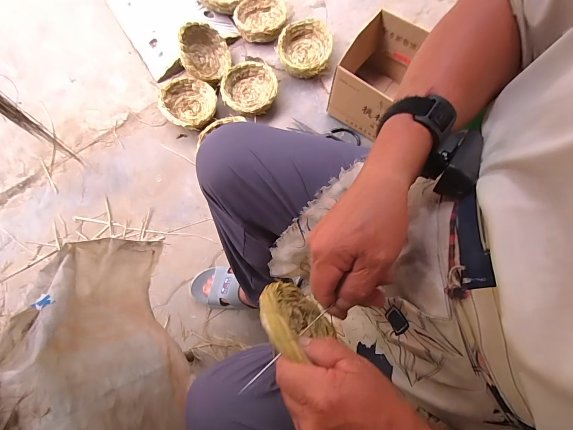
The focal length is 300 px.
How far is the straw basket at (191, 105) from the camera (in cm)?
95.9
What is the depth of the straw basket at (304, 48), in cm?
98.1
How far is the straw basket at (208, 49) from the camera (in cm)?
95.3
